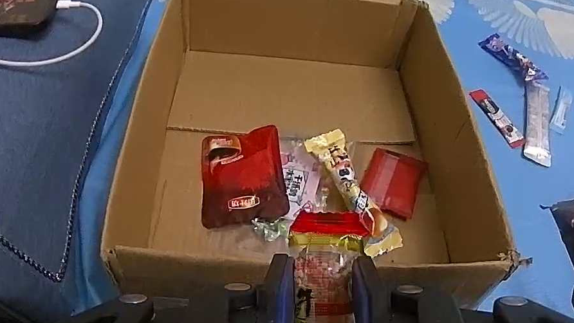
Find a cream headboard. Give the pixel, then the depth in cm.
The camera can't see the cream headboard from here.

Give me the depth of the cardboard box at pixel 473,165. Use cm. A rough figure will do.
I'd estimate 39 cm.

